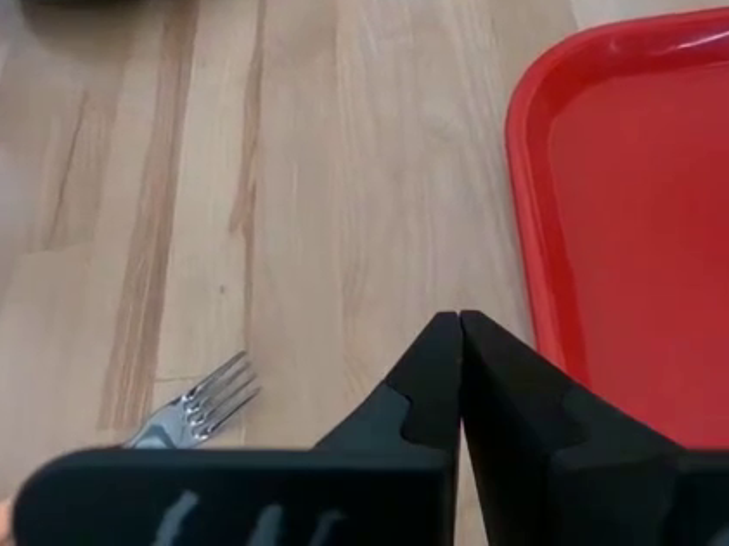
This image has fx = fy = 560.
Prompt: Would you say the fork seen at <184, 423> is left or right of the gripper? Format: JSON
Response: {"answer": "left"}

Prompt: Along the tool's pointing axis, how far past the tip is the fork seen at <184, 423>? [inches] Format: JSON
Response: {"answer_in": 4.4}

